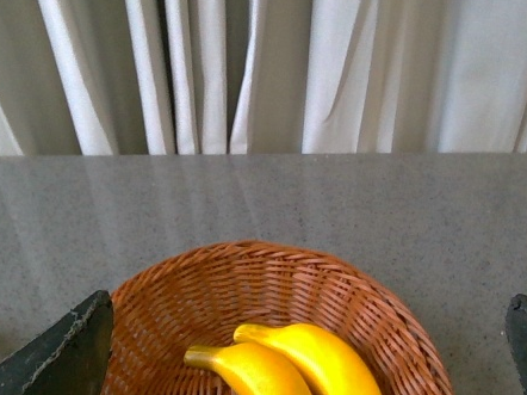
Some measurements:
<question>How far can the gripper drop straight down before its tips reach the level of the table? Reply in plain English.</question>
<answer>To bring its tips level with the table, the hand must descend 22.6 cm.</answer>
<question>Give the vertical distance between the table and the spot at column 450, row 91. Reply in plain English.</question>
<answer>Measured up from the table, the spot at column 450, row 91 is at 8.4 cm.</answer>
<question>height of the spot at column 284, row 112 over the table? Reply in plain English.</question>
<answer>Relative to the table, the height of the spot at column 284, row 112 is 5.1 cm.</answer>
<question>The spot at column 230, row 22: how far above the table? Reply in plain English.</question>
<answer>Relative to the table, the height of the spot at column 230, row 22 is 16.6 cm.</answer>
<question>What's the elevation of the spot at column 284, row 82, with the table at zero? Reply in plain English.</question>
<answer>Relative to the table, the height of the spot at column 284, row 82 is 9.2 cm.</answer>
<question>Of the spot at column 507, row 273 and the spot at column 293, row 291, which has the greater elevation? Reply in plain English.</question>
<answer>The one that's higher is the spot at column 293, row 291.</answer>
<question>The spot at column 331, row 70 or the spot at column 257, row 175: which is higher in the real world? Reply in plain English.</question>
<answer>Of the spot at column 331, row 70 and the spot at column 257, row 175, the spot at column 331, row 70 is higher.</answer>
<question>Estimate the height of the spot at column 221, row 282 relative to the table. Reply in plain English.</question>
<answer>Measured up from the table, the spot at column 221, row 282 is at 4.4 cm.</answer>
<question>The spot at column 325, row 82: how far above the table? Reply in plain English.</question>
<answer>Relative to the table, the height of the spot at column 325, row 82 is 10.3 cm.</answer>
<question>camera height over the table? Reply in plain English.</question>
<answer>The lens's height over the table is 30.1 cm.</answer>
